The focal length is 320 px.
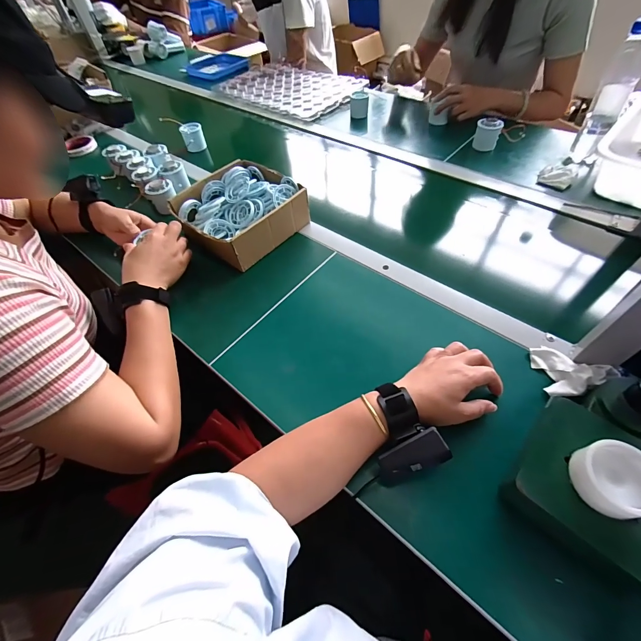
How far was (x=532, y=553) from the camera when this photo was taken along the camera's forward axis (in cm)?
32.5

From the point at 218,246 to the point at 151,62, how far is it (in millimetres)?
1586

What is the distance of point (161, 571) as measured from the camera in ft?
0.676

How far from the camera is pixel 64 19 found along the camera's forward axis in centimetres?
174.2

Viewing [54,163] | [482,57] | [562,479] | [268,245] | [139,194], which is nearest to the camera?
[562,479]

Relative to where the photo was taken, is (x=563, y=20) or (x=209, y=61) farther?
(x=209, y=61)

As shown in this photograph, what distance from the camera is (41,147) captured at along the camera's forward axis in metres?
0.376

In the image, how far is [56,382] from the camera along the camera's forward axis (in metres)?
0.324

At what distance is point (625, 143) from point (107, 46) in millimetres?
2094

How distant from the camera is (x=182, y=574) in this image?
205 mm

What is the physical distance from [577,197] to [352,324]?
54.2 cm

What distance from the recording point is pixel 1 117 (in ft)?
1.089

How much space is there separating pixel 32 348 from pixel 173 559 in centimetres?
24.1

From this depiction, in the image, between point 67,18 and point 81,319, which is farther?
point 67,18

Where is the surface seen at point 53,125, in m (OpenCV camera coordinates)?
(-0.315, -0.230, 0.377)

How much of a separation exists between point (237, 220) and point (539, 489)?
0.598m

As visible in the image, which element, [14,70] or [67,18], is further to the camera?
[67,18]

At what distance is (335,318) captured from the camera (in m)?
0.605

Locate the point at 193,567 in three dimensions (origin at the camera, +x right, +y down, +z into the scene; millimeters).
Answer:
(-85, 164, 213)

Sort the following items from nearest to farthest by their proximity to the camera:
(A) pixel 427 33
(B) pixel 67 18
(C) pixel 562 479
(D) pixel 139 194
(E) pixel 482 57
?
(C) pixel 562 479, (D) pixel 139 194, (E) pixel 482 57, (A) pixel 427 33, (B) pixel 67 18

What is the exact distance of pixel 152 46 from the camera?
1487 millimetres

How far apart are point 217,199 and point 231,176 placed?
64 mm

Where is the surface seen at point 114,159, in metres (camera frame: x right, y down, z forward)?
(-0.507, -0.395, 0.786)
